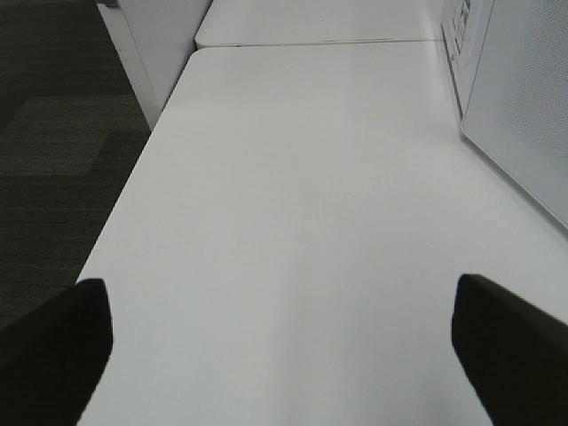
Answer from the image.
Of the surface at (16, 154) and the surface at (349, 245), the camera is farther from the surface at (16, 154).
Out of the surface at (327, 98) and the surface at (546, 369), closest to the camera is the surface at (546, 369).
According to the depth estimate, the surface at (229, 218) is 0.429 metres from the camera.
